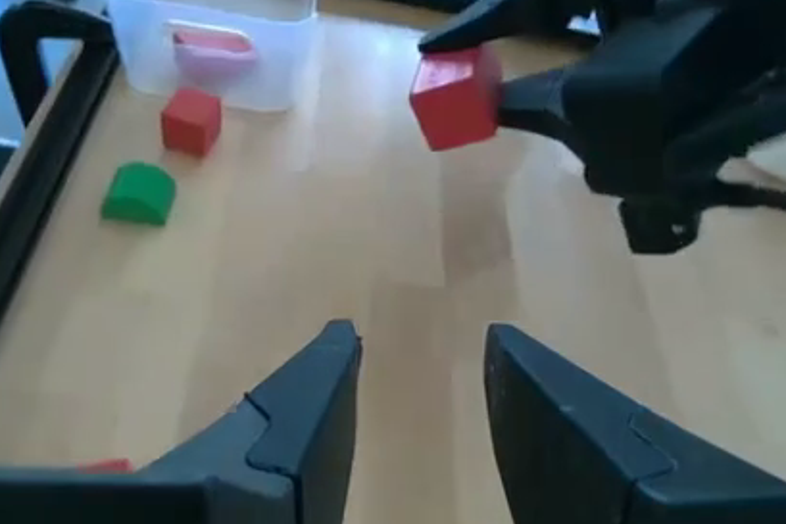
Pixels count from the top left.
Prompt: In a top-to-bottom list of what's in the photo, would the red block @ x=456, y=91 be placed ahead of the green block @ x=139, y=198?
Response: Yes.

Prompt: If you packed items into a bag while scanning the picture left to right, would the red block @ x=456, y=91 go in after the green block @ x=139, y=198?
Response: Yes.

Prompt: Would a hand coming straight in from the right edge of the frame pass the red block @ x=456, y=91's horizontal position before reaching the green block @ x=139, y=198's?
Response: Yes.

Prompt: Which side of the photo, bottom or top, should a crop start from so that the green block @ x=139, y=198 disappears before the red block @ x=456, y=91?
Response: Bottom.

